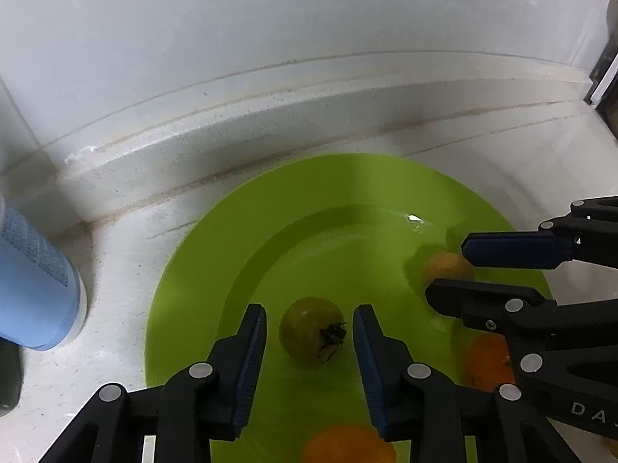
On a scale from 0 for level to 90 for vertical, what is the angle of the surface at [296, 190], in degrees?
~14°
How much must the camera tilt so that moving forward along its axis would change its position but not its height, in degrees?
~59°
